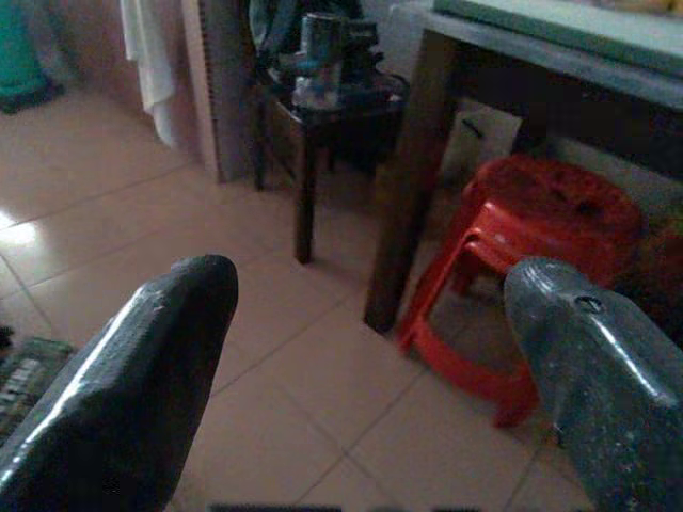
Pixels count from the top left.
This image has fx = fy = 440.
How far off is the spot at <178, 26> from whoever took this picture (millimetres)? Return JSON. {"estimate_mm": 1152}
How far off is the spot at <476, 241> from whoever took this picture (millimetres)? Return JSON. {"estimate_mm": 753}
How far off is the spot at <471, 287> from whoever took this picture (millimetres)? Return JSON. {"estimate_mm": 1166}
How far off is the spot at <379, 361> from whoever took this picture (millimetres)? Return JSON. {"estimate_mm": 977}
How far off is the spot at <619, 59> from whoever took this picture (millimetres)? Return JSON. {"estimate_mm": 489}
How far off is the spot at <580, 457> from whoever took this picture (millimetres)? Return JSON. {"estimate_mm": 72}
